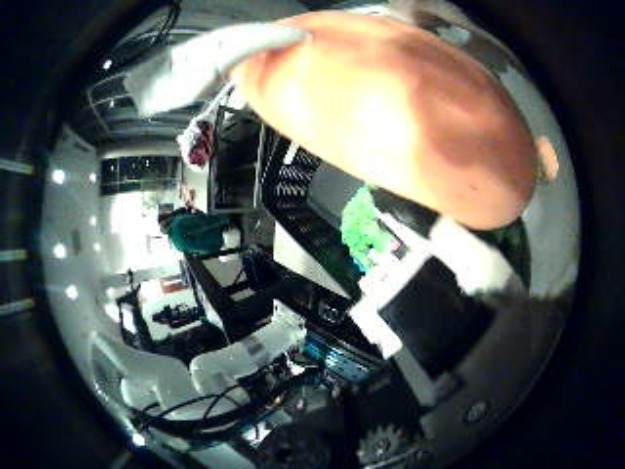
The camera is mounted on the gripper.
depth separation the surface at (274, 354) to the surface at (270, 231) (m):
1.26
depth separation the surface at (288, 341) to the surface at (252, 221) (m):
1.41
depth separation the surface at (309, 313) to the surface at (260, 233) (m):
1.29
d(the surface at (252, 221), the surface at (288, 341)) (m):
1.62
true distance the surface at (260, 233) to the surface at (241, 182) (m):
0.77
